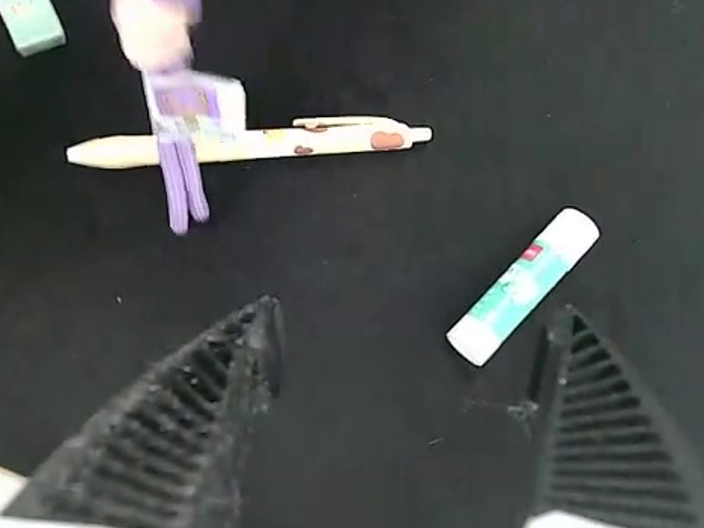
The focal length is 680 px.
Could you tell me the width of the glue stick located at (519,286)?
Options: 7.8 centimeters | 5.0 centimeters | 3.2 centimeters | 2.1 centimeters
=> 2.1 centimeters
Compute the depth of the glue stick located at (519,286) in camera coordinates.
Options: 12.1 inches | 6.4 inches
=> 12.1 inches
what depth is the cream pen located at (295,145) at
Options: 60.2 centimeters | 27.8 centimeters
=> 27.8 centimeters
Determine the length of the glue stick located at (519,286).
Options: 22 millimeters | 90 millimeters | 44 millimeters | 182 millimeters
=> 90 millimeters
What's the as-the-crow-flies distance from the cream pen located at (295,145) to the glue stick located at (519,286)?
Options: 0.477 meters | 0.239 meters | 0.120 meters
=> 0.120 meters
